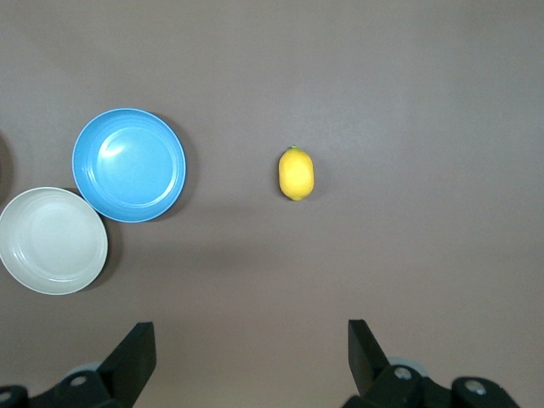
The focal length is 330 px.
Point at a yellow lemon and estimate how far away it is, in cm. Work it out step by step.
Position in the image: (297, 174)
Edge pixels: (296, 146), (296, 201)
Apparent span = 201 - 146 = 55 px
Real span ≈ 9.1 cm
Distance = focal length · real span / apparent span = 330 · 9.1 / 55 = 54.6 cm
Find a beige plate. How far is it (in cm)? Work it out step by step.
Position in the image: (53, 240)
Edge pixels: (53, 187), (53, 294)
Apparent span = 294 - 187 = 107 px
Real span ≈ 19.3 cm
Distance = focal length · real span / apparent span = 330 · 19.3 / 107 = 59.5 cm
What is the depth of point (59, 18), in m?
0.560
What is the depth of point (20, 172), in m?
0.590
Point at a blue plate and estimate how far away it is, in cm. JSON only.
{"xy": [130, 164], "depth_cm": 57.8}
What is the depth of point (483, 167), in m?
0.580
